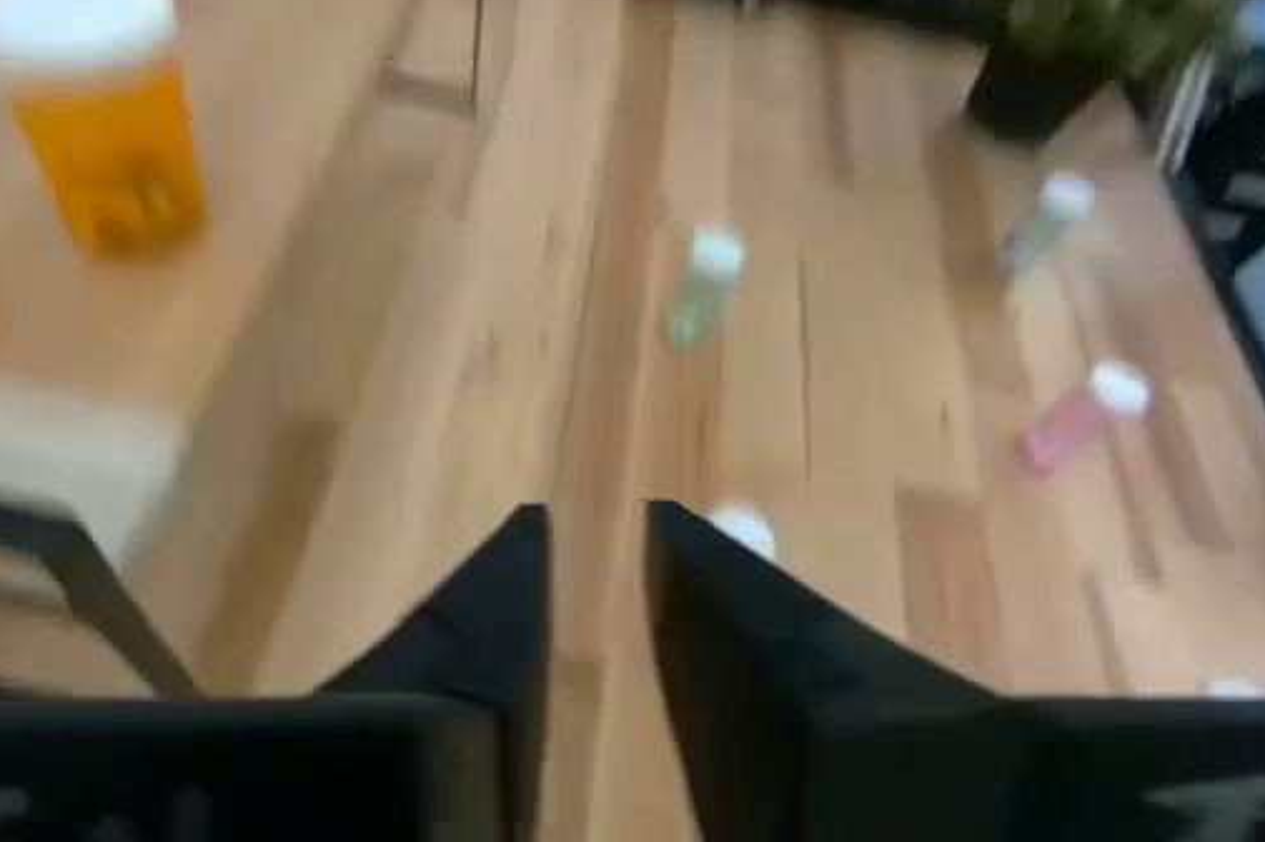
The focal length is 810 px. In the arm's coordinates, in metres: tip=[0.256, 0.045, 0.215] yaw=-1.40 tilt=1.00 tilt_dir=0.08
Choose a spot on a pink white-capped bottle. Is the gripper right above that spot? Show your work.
Pink white-capped bottle: pixel (1110, 399)
Where the gripper would land: (466, 834)
Offset right in the picture ~ 0.288 m
Offset up in the picture ~ 0.174 m
Picture right, in the arm's axes = (cos(yaw), sin(yaw)) = (cos(-1.40), sin(-1.40)) = (0.170, -0.985)
Picture up, in the arm's axes = (-sin(yaw), cos(yaw)) = (0.985, 0.170)
Move = offset right * picture right + offset up * picture up = 0.288 * (0.170, -0.985) + 0.174 * (0.985, 0.170) = (0.220, -0.254) m
New position = tip + move = (0.256, 0.045) + (0.220, -0.254) = (0.476, -0.209) m
Distance to move = sqrt(0.220**2 + (-0.254)**2) = 0.336 m
Lined up (within 0.02 m)? 0.336 >= 0.02, so no
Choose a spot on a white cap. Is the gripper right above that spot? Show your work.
White cap: pixel (66, 6)
Where the gripper would land: (466, 834)
Offset right in the picture ~ -0.116 m
Offset up in the picture ~ 0.134 m
Picture right, in the arm's axes = (cos(yaw), sin(yaw)) = (cos(-1.40), sin(-1.40)) = (0.170, -0.985)
Picture up, in the arm's axes = (-sin(yaw), cos(yaw)) = (0.985, 0.170)
Move = offset right * picture right + offset up * picture up = -0.116 * (0.170, -0.985) + 0.134 * (0.985, 0.170) = (0.112, 0.137) m
New position = tip + move = (0.256, 0.045) + (0.112, 0.137) = (0.368, 0.182) m
Distance to move = sqrt(0.112**2 + 0.137**2) = 0.177 m
Lined up (within 0.02 m)? 0.177 >= 0.02, so no
